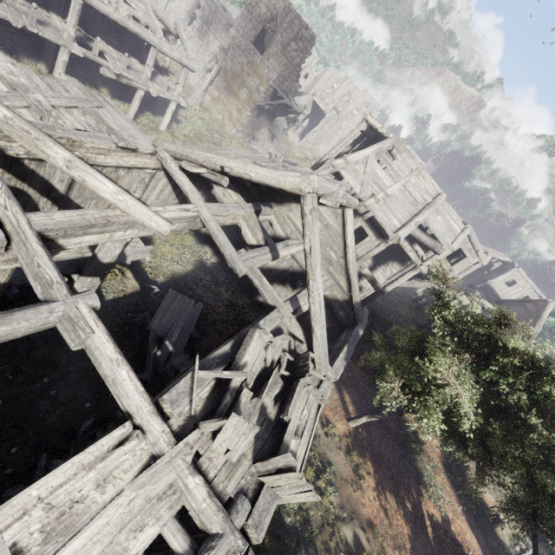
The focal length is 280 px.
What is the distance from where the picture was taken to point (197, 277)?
13594mm

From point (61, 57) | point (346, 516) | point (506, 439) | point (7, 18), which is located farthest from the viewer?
point (61, 57)

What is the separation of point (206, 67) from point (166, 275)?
26967 millimetres

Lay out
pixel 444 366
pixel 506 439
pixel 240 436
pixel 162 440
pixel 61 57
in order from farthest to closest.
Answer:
pixel 61 57
pixel 506 439
pixel 444 366
pixel 240 436
pixel 162 440

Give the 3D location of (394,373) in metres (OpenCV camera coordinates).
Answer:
(3.47, 2.85, 8.26)

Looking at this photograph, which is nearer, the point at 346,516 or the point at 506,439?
the point at 506,439

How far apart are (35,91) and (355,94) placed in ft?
157

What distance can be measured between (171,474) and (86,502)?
3.59ft

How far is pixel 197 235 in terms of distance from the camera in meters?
15.7

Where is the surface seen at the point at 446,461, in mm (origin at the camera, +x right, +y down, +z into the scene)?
(8922, 9748, 14680)

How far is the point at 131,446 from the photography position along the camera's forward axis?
409 cm

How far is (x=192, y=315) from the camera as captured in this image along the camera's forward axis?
10508mm

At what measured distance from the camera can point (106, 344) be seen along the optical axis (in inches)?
179

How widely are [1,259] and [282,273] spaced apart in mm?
10097

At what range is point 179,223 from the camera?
26.4 feet

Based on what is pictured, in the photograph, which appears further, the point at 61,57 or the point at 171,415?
the point at 61,57

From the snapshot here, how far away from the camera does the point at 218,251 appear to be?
15195mm

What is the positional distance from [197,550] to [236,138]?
3186 cm

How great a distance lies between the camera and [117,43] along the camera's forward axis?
54.9 ft

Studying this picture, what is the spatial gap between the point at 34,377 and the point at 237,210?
24.4ft

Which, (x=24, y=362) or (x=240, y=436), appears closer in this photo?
(x=240, y=436)

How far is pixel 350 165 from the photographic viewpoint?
47.1ft

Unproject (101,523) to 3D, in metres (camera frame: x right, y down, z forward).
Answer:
(-2.28, 3.18, 3.59)
